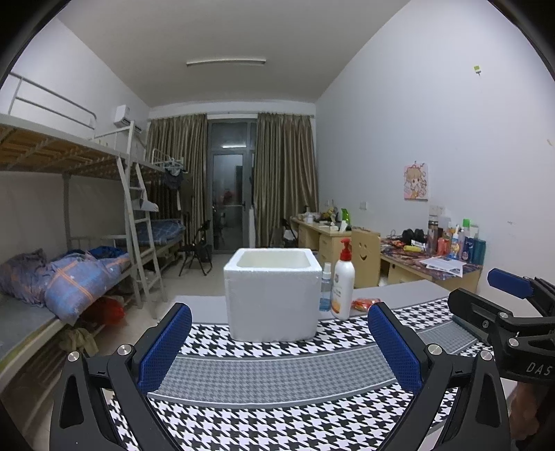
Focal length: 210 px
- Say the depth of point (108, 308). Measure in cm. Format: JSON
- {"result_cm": 127.7}
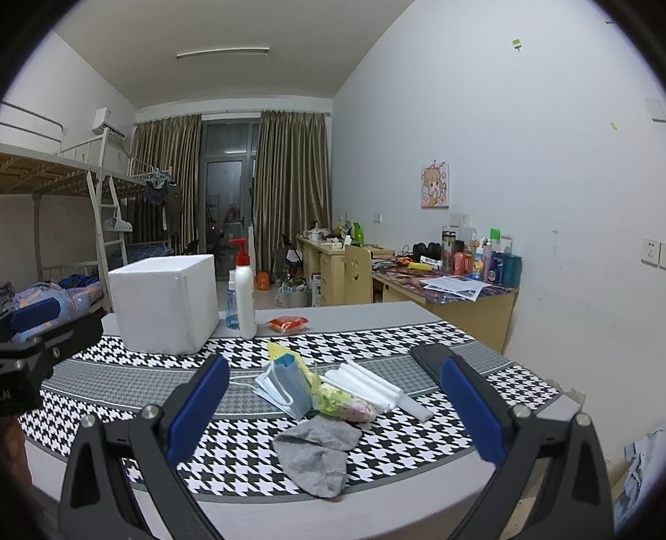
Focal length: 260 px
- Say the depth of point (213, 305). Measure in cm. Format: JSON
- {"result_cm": 51.5}
